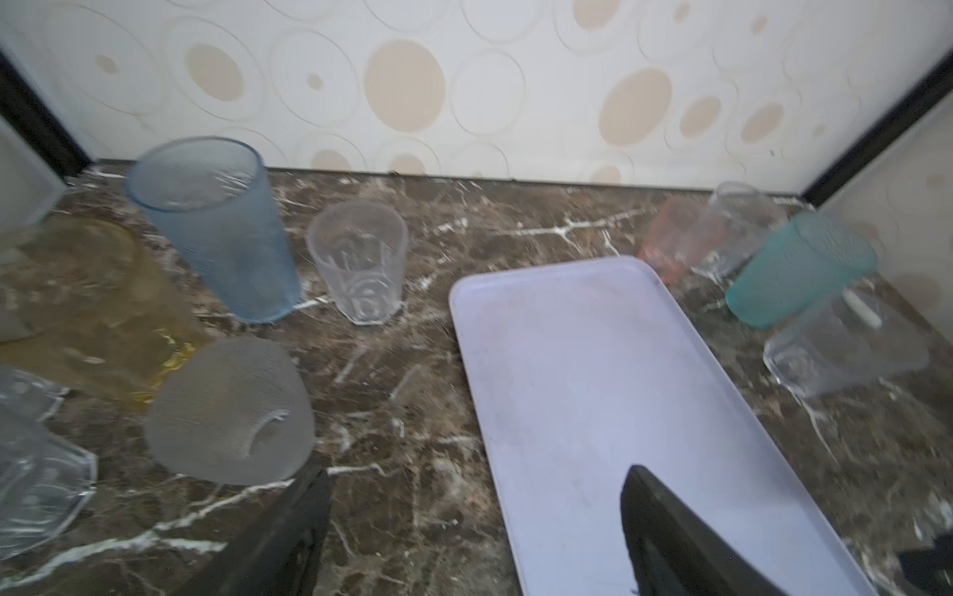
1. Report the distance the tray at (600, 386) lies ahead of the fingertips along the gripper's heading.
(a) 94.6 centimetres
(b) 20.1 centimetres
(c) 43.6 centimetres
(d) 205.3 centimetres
(b) 20.1 centimetres
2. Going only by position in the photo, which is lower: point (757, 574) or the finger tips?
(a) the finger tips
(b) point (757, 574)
(b) point (757, 574)
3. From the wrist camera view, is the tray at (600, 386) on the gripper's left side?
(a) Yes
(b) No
(b) No
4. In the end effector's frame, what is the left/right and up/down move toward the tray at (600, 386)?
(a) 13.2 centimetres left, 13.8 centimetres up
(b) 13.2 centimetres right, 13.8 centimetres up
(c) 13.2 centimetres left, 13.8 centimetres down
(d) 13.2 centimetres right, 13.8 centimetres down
(d) 13.2 centimetres right, 13.8 centimetres down
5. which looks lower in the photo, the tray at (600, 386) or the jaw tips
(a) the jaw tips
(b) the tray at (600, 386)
(a) the jaw tips
